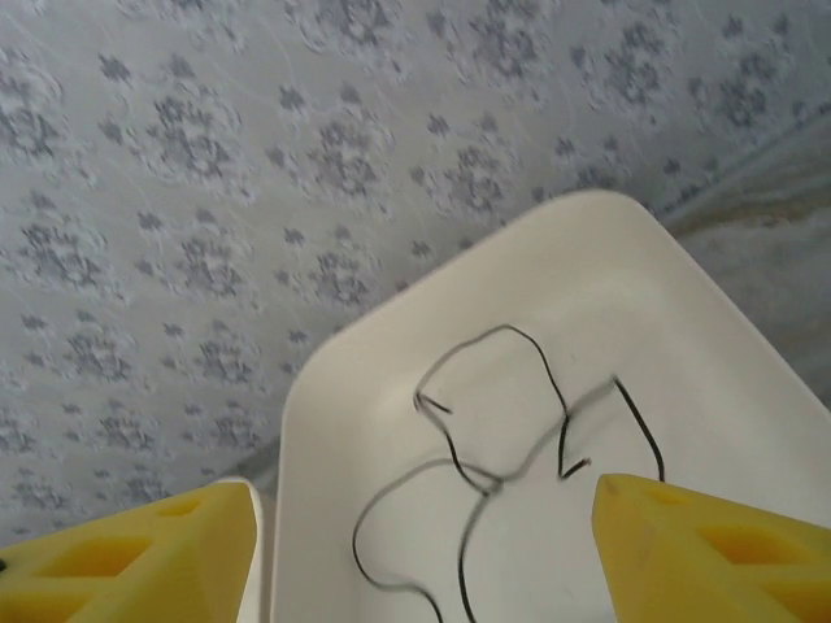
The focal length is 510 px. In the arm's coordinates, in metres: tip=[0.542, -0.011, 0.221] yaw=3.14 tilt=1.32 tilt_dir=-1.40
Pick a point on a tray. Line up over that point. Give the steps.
Tray: pixel (391, 325)
Where the gripper would land: below the picture
Offset right in the picture ≈ -0.099 m
Offset up in the picture ≈ 0.204 m
Picture right, in the arm's axes = (cos(yaw), sin(yaw)) = (cos(3.14), sin(3.14)) = (-1.000, 0.002)
Picture up, in the arm's axes = (-sin(yaw), cos(yaw)) = (-0.002, -1.000)
Move = offset right × picture right + offset up × picture up = -0.099 × (-1.000, 0.002) + 0.204 × (-0.002, -1.000) = (0.099, -0.204) m
New position = tip + move = (0.542, -0.011) + (0.099, -0.204) = (0.641, -0.215) m
Length of the move = √(0.099² + (-0.204)²) = 0.227 m
Lined up to begin with (within 0.02 m)? 0.227 ≥ 0.02, so no
